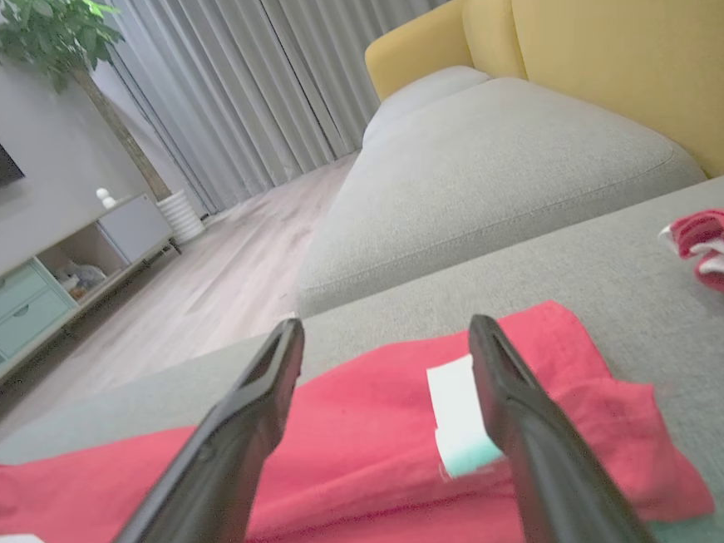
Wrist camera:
* **camera depth of the spot at (549, 70):** 3.4 feet.
* **the spot at (74, 244) depth value:** 8.3 feet.
* **distance from camera to the spot at (212, 269):** 7.6 feet.
* **the spot at (447, 306) depth value:** 1.0 feet.
* **camera depth of the spot at (303, 41):** 10.7 feet.
* **farther item, the spot at (371, 72) vs the spot at (280, 305):** The spot at (371, 72).
* **estimated 3D distance, the spot at (549, 70) to the spot at (447, 306):** 3.3 feet.
